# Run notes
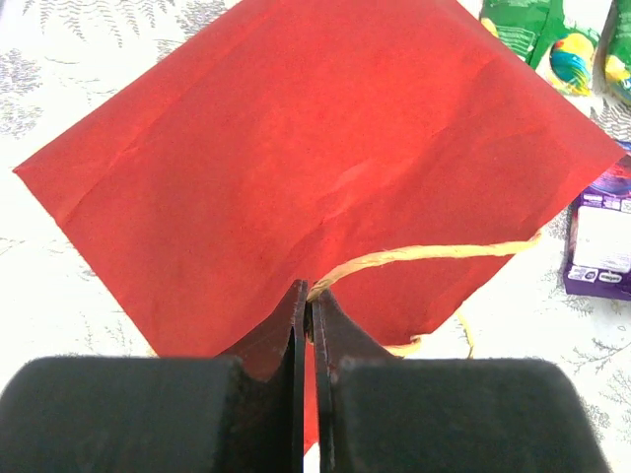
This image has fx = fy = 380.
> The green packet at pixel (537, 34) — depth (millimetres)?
~402 mm
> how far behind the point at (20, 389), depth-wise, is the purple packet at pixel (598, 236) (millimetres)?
~359 mm
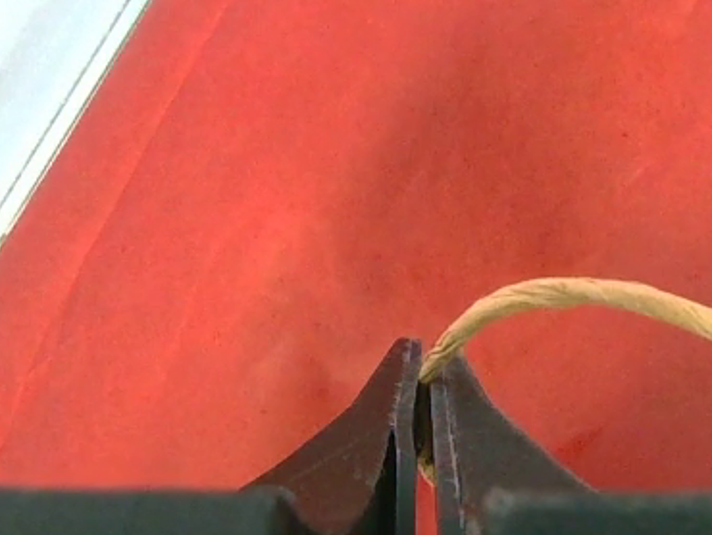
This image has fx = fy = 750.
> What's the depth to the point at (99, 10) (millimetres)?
~451 mm
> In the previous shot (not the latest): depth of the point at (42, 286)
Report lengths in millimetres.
~363 mm
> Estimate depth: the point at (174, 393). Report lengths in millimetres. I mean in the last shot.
~251 mm
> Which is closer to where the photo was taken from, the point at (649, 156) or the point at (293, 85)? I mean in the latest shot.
The point at (649, 156)
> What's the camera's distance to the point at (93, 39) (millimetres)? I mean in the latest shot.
~460 mm
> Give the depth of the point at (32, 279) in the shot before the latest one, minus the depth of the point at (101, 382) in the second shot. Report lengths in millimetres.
102 mm
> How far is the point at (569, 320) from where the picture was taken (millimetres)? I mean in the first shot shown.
~399 mm
